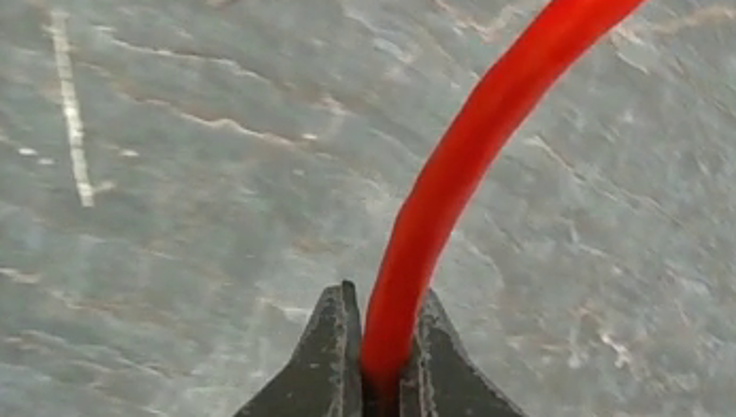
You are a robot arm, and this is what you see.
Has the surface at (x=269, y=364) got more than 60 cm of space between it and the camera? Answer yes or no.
no
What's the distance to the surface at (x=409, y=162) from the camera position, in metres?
about 0.378 m
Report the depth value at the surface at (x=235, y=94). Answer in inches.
about 13.8 in
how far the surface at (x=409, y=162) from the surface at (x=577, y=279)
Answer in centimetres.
about 9.7 cm
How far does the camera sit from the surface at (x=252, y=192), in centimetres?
about 35.4 cm
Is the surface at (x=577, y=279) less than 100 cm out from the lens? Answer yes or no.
yes
